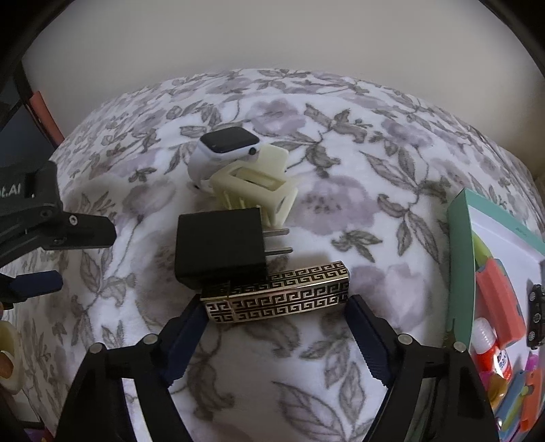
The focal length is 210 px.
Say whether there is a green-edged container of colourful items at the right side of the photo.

Yes, there is.

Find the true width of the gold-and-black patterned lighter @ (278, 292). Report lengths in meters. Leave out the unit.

0.024

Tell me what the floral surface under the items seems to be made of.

Fabric

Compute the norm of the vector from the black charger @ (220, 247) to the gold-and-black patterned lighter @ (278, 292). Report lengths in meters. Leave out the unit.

0.039

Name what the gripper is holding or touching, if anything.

A gold-and-black patterned object

